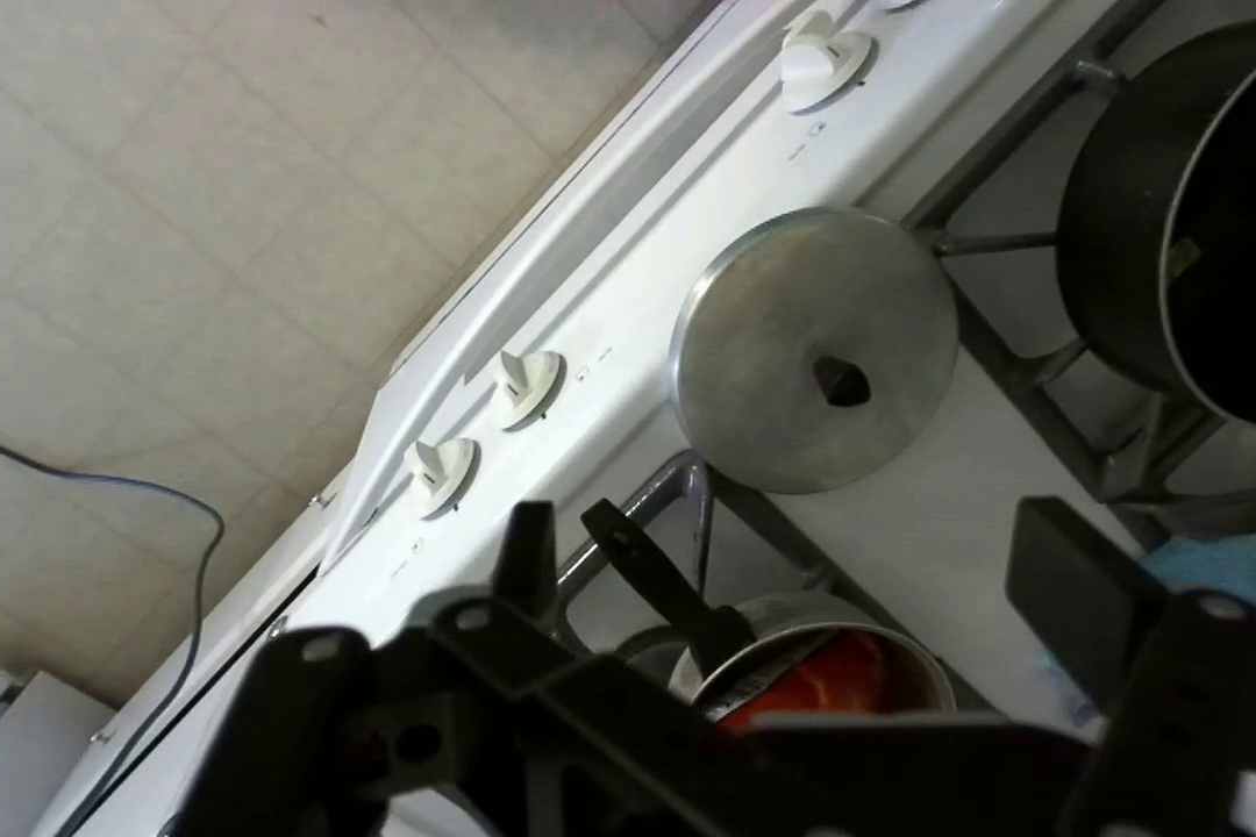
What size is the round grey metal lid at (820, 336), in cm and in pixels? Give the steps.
Physical size ≈ 15.1 cm
Edge pixels: (747, 484), (879, 219)
Size in the image = √((879 - 747)² + (484 - 219)²) = 296 px
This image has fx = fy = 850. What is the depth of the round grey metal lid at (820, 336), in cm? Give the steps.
Distance from the camera = focal length · physical size / size in the image = 850 · 15.1 / 296 = 43.4 cm
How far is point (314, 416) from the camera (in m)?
1.37
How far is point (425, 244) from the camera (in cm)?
131.4
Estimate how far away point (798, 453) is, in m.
0.45
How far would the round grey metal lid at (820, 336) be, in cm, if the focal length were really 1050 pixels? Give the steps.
Distance from the camera = focal length · physical size / size in the image = 1050 · 15.1 / 296 = 53.6 cm
